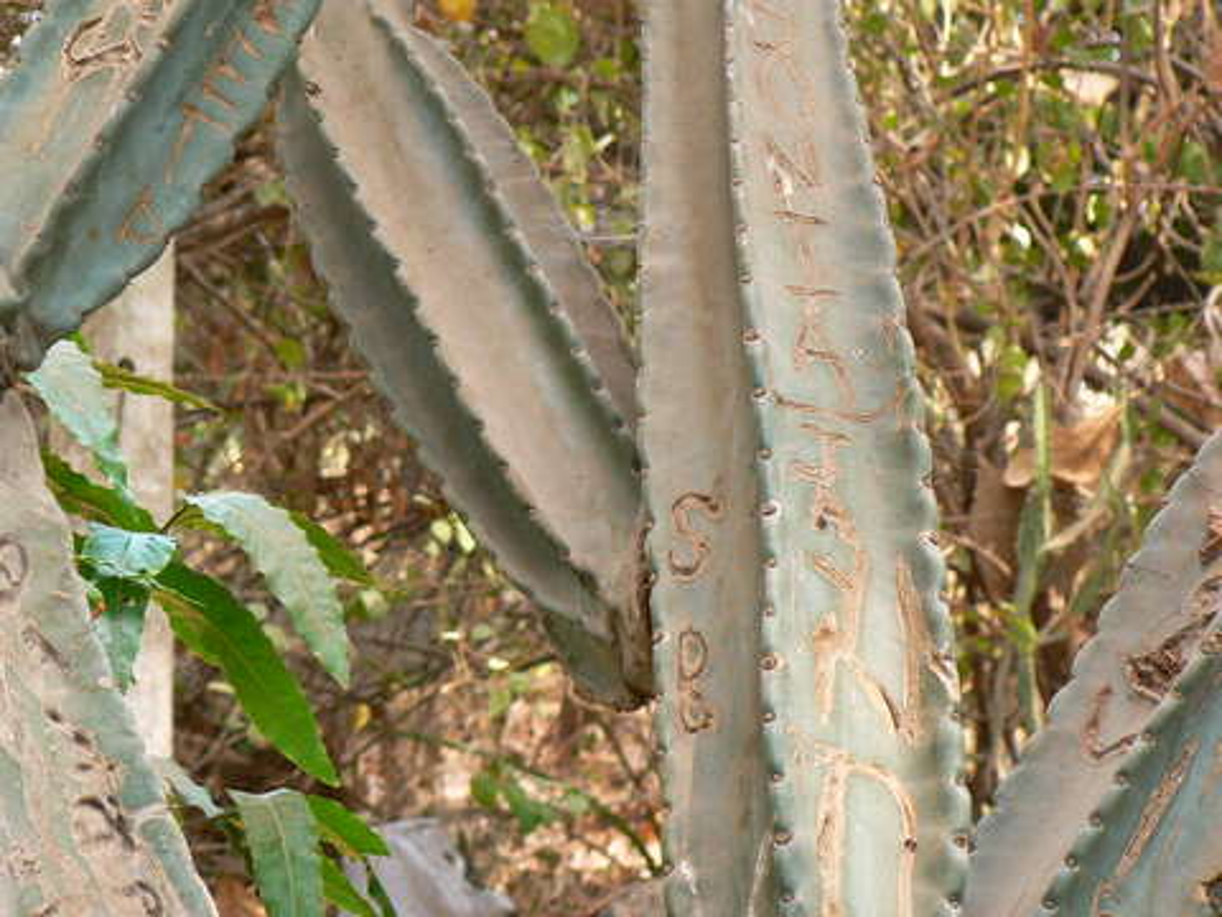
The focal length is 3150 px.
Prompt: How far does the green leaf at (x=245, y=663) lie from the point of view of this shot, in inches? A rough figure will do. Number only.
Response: 72

